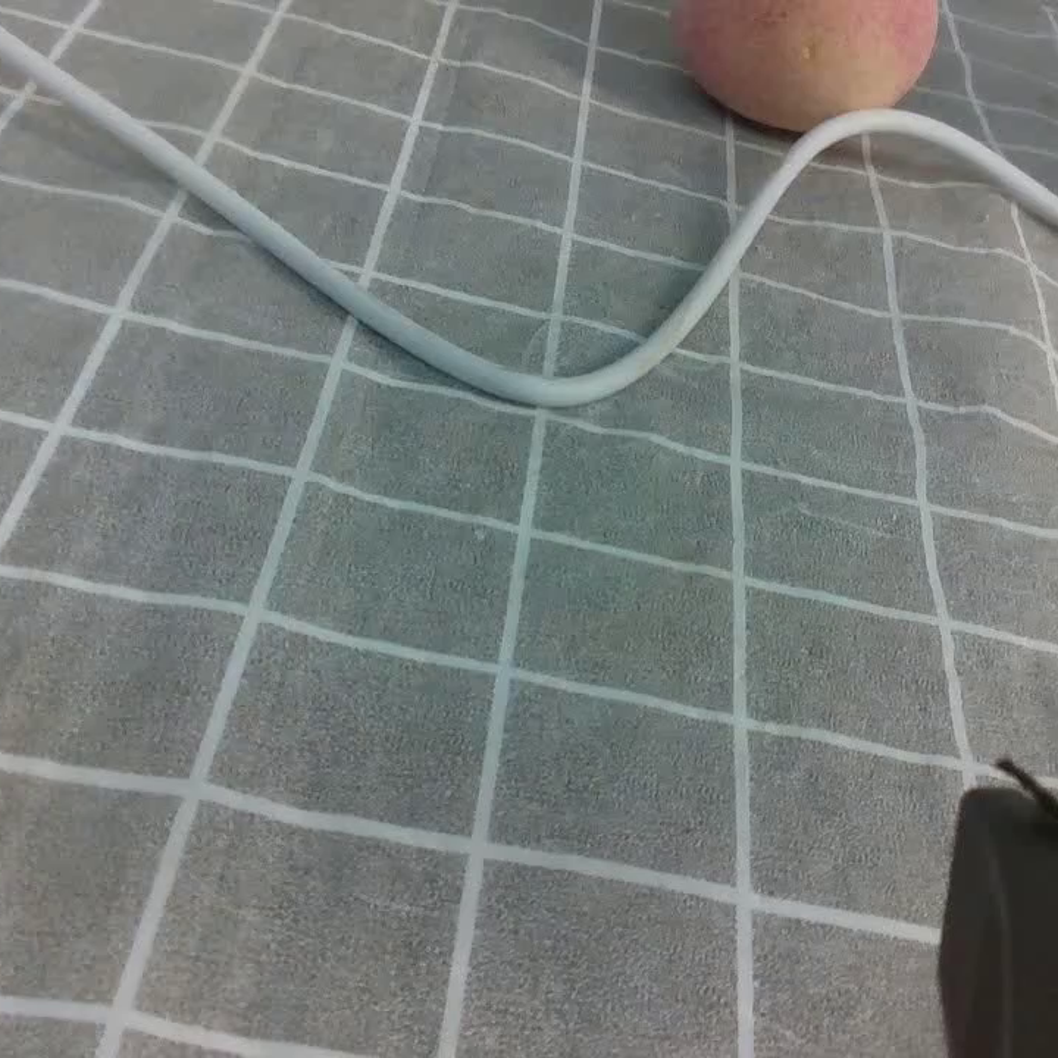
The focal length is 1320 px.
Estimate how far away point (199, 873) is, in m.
0.20
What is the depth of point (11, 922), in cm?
18.7
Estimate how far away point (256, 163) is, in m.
0.33
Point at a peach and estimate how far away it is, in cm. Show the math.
Pixel: (803, 50)
Edge pixels: (684, 66), (926, 66)
Apparent size = 926 - 684 = 242 px
Actual size ~ 7.3 cm
Depth = focal length * actual size / apparent size = 1320 * 7.3 / 242 = 39.8 cm
